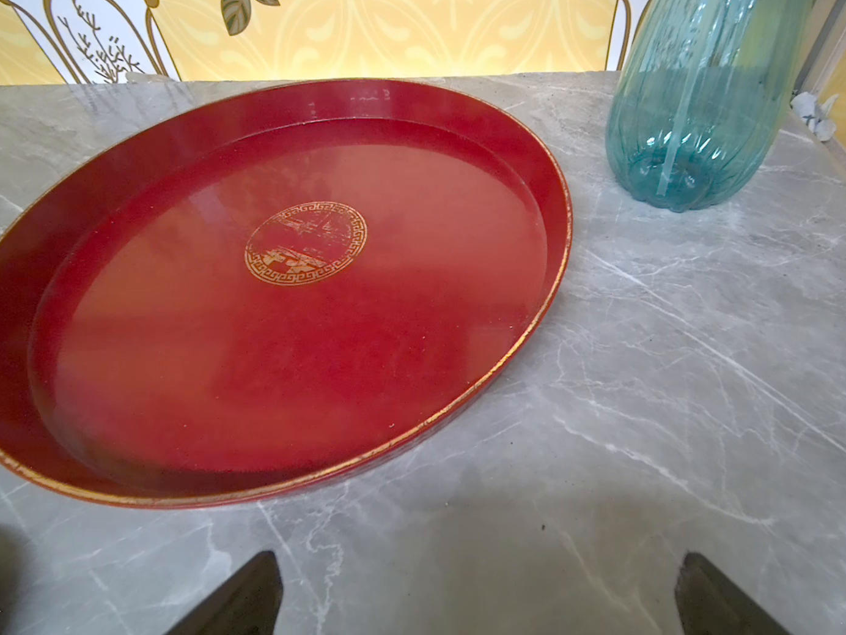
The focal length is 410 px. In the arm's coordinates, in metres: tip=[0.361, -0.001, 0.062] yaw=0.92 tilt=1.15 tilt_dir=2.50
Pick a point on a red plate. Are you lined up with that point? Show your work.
Red plate: pixel (277, 281)
Going straight down, the gripper lands at: (476, 616)
Offset right in the image ≈ -0.112 m
Offset up in the image ≈ 0.147 m
Image right, in the arm's axes = (cos(yaw), sin(yaw)) = (cos(0.92), sin(0.92)) = (0.606, 0.796)
Image up, in the arm's axes = (-sin(yaw), cos(yaw)) = (-0.796, 0.606)
Move = offset right × image right + offset up × image up = -0.112 × (0.606, 0.796) + 0.147 × (-0.796, 0.606) = (-0.185, 0.000) m
New position = tip + move = (0.361, -0.001) + (-0.185, 0.000) = (0.176, -0.001) m
Length of the move = √((-0.185)² + 0.000²) = 0.185 m
Lined up (within 0.02 m)? 0.185 ≥ 0.02, so no
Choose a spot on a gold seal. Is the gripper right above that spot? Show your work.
Gold seal: pixel (309, 240)
Going straight down, the gripper lands at: (476, 616)
Offset right in the image ≈ -0.102 m
Offset up in the image ≈ 0.180 m
Image right, in the arm's axes = (cos(yaw), sin(yaw)) = (cos(0.92), sin(0.92)) = (0.606, 0.796)
Image up, in the arm's axes = (-sin(yaw), cos(yaw)) = (-0.796, 0.606)
Move = offset right × image right + offset up × image up = -0.102 × (0.606, 0.796) + 0.180 × (-0.796, 0.606) = (-0.205, 0.028) m
New position = tip + move = (0.361, -0.001) + (-0.205, 0.028) = (0.156, 0.027) m
Length of the move = √((-0.205)² + 0.028²) = 0.207 m
Lined up (within 0.02 m)? 0.207 ≥ 0.02, so no
